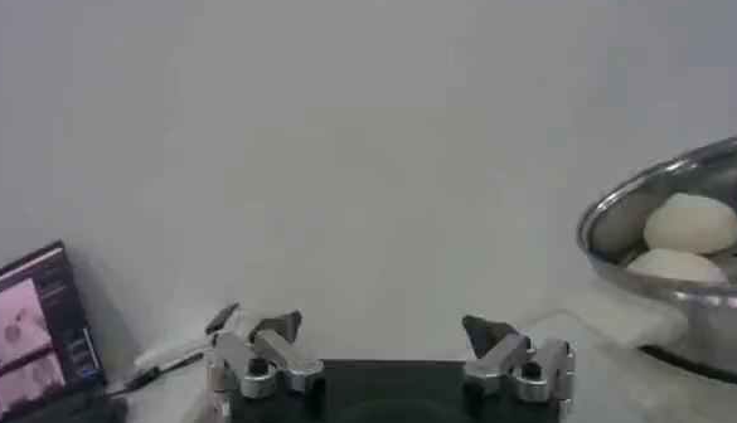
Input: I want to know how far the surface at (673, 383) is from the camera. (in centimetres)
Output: 30.1 centimetres
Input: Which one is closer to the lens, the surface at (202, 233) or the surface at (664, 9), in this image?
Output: the surface at (664, 9)
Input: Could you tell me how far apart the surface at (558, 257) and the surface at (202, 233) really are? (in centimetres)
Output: 57.8 centimetres
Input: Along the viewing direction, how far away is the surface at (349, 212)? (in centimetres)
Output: 66.3 centimetres
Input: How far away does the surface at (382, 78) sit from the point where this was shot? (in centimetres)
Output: 62.7 centimetres
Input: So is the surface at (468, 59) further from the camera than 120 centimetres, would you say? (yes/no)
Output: no
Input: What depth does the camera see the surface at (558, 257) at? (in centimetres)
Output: 64.9 centimetres
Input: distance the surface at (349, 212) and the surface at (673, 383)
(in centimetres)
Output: 46.0 centimetres
